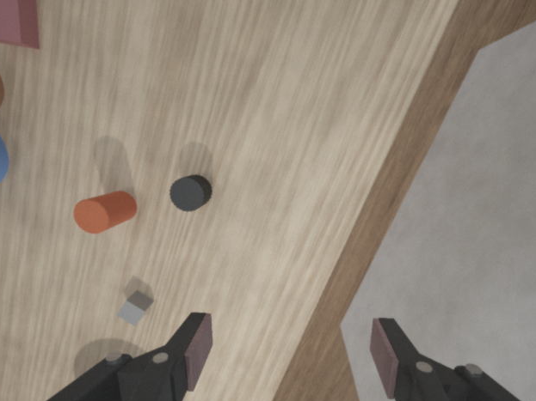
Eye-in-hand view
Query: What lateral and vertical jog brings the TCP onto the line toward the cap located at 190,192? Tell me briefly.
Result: Roughly 0.101 m left and 0.033 m up.
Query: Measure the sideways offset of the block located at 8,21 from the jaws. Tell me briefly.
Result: 0.254 m left, roughly.
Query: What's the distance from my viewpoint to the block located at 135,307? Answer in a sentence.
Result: It's 0.336 m away.
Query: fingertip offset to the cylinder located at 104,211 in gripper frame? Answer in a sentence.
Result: That's 0.175 m left, 0.018 m up and 0.153 m forward.
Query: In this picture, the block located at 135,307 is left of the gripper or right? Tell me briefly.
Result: My answer: left.
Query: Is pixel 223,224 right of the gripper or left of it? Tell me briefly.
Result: Easy: left.
